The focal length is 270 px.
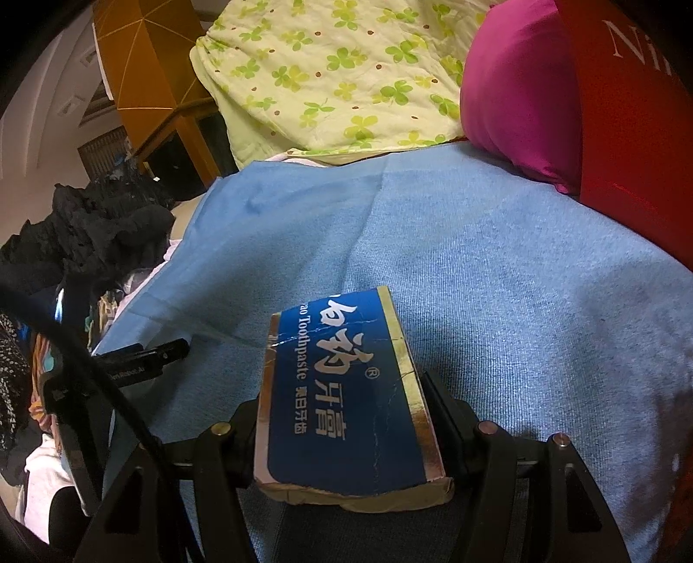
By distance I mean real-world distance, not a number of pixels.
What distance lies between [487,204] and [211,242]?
18.55 inches

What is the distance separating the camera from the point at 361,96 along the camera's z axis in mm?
632

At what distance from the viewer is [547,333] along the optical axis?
112 mm

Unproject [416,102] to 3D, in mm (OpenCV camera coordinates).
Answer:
(185, -571, 574)

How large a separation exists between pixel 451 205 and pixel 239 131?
3.273ft

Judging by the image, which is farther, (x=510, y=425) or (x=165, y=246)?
(x=165, y=246)

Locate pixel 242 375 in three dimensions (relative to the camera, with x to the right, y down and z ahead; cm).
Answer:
(-7.3, 4.8, 16.6)

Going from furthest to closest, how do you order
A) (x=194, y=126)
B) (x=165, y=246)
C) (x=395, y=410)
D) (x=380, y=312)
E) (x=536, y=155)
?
(x=194, y=126) > (x=165, y=246) > (x=536, y=155) > (x=380, y=312) > (x=395, y=410)

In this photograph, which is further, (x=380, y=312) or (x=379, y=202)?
(x=379, y=202)

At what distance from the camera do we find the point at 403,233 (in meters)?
0.219

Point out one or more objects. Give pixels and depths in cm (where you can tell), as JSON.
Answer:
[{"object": "red bag", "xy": [637, 129]}, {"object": "crumpled blue toothpaste box", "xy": [341, 389], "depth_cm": 8.9}]

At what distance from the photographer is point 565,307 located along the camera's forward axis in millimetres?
117

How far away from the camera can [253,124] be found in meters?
0.793

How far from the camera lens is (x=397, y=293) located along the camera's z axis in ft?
0.548

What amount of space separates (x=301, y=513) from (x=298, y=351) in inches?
2.95

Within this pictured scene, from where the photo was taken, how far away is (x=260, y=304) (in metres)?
0.222

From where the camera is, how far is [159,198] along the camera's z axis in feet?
2.324

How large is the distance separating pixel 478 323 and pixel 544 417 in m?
0.063
